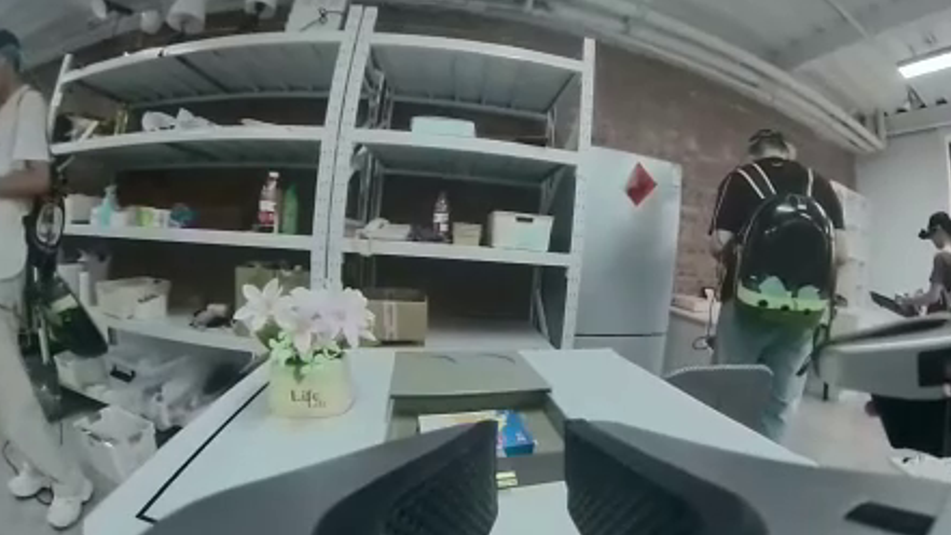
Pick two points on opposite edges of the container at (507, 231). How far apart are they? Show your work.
True span ≈ 24.2 cm
Opposite edges: (487, 229), (548, 234)
Apparent span = √((548 - 487)² + (234 - 229)²) = 61 px
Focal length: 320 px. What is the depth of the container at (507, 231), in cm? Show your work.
Distance = focal length · true span / apparent span = 320 · 24.2 / 61 = 127.0 cm
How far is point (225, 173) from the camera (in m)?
1.492
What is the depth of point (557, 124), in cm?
186.1
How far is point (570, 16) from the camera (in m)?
1.635
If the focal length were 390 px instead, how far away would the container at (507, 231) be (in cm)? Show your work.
Distance = focal length · true span / apparent span = 390 · 24.2 / 61 = 154.7 cm
